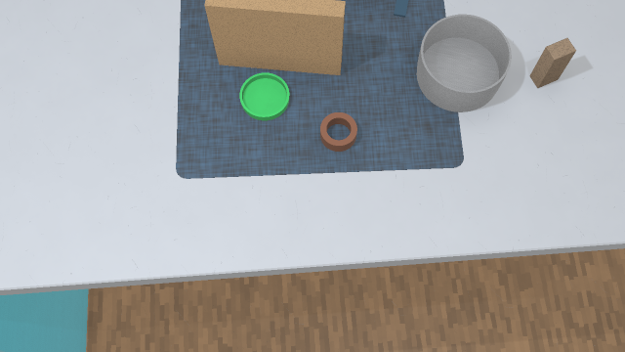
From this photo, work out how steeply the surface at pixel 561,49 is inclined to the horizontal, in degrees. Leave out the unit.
1
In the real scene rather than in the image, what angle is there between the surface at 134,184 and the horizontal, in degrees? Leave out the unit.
0
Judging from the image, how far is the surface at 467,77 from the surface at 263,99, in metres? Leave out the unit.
0.277
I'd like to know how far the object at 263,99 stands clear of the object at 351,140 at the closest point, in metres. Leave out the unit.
0.055
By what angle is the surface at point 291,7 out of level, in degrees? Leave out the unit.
1
